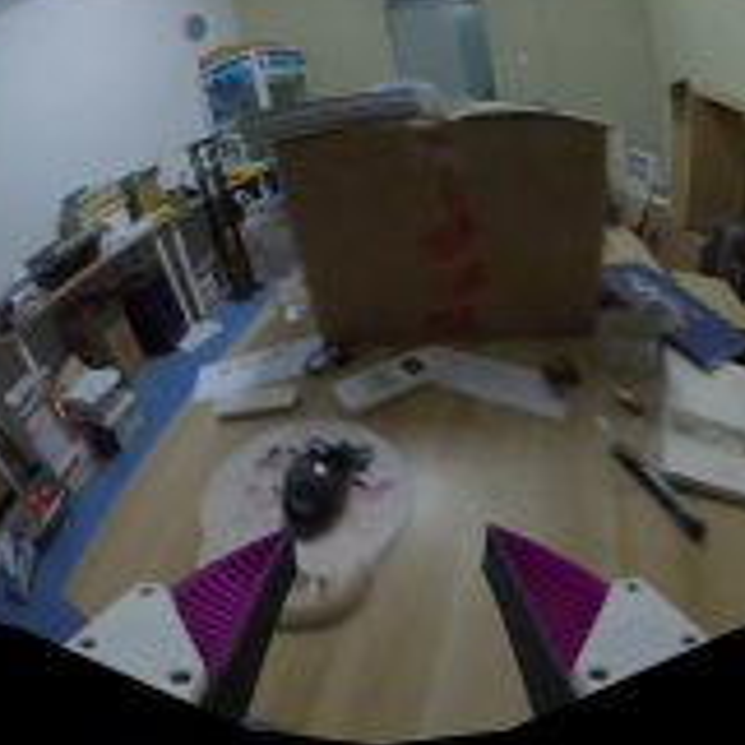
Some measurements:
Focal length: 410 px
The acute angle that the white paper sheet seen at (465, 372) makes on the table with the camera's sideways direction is 38 degrees.
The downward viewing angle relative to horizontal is 37 degrees.
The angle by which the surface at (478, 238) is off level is 90 degrees.
